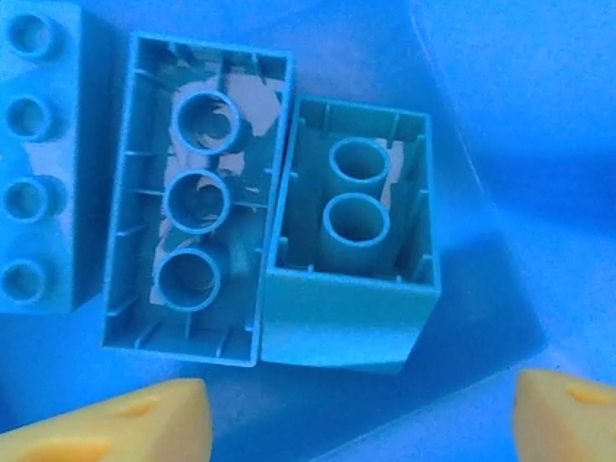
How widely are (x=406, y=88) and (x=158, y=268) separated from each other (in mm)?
70

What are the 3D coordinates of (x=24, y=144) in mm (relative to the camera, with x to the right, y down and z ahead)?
(-57, -18, 119)

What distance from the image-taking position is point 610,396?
0.077 meters

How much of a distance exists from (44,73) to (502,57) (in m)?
0.104

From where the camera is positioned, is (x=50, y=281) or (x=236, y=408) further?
(x=236, y=408)

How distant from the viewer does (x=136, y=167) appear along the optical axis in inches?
4.70

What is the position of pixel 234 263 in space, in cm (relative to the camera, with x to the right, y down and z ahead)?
(-1.6, 0.7, 12.6)

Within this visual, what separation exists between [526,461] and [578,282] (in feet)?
0.225

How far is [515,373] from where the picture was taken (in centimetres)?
14.6

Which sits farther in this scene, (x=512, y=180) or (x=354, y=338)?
(x=512, y=180)

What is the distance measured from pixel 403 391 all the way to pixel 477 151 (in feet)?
0.208

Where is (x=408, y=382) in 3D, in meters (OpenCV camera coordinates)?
(0.026, 0.038, 0.146)

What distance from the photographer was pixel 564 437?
0.073 m

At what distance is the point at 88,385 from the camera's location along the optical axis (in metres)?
0.144

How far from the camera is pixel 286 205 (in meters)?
0.114

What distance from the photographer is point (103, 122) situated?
12.9cm

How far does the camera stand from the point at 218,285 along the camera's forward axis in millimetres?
120

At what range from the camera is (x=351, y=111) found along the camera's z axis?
0.391 feet

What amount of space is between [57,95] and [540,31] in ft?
0.370

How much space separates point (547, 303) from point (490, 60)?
0.064 m
